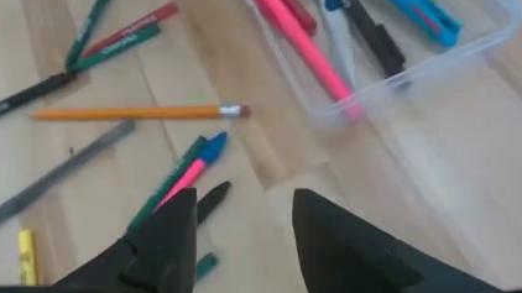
Input: In the gripper frame, what's the up/down move from the current aim to the pink marker @ <273, 9>?
(A) down 0.04 m
(B) up 0.04 m
Output: B
Input: Do you need to move left to be aligned with the blue pen @ <413, 3>?
(A) Yes
(B) No
Output: B
Input: How far am I from the orange pencil @ <226, 111>, measured at the fingertips?
(A) 0.12 m
(B) 0.17 m
Output: B
Input: As seen by the hand camera, should the hand move up or down to line up on the blue pen @ <413, 3>?
(A) down
(B) up
Output: B
Input: The pink marker @ <273, 9> - right of the hand or not?
(A) Yes
(B) No
Output: A
Input: What three-part shift, in the hand's frame, reaches the yellow pencil @ <29, 250>?
(A) right 0.14 m, down 0.12 m, forward 0.14 m
(B) left 0.14 m, down 0.12 m, forward 0.14 m
(C) left 0.14 m, up 0.12 m, forward 0.14 m
(D) right 0.14 m, up 0.12 m, forward 0.14 m
Output: B
